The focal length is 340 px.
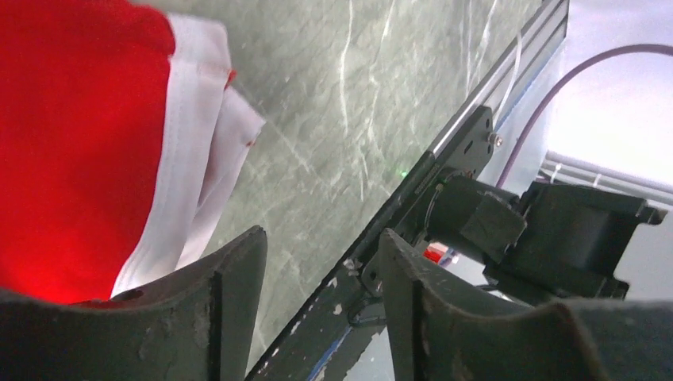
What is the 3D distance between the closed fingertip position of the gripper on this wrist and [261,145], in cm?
5.3

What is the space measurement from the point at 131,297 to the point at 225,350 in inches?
1.41

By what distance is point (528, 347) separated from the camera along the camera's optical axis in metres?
0.042

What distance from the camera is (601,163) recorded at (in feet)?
1.647

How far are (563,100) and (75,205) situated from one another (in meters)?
0.555

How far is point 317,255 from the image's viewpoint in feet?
0.746

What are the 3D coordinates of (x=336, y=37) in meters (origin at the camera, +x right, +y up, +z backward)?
(0.000, 0.080, -0.176)

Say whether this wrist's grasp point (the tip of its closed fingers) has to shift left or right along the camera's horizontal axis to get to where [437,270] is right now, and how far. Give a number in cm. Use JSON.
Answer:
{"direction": "right", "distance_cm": 3.5}

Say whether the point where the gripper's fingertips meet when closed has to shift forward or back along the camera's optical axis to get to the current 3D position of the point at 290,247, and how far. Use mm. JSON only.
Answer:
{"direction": "forward", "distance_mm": 58}

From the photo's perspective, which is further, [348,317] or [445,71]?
[348,317]

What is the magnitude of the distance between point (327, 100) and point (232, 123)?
0.065m

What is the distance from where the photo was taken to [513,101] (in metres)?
0.365

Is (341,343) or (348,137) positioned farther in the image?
(341,343)

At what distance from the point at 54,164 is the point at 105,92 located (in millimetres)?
27

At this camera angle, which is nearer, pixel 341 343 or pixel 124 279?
pixel 124 279

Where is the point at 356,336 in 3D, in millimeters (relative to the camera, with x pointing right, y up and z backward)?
(19, -126, -301)

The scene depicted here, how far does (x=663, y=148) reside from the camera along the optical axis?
42.6 centimetres

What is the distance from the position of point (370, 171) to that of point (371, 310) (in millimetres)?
126

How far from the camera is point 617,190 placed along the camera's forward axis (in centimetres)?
49.7

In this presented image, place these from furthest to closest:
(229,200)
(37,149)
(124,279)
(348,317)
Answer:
(348,317)
(229,200)
(124,279)
(37,149)

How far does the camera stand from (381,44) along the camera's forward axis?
0.657 feet

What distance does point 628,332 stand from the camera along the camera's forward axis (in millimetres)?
32

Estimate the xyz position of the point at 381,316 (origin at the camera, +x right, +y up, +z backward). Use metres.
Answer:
(0.040, -0.109, -0.302)

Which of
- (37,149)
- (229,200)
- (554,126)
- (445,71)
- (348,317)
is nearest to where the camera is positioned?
(37,149)

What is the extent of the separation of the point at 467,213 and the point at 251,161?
0.174m

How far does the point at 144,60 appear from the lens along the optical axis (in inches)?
4.25

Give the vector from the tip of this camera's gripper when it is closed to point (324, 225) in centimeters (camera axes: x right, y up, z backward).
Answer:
(-0.1, -0.4, -7.3)
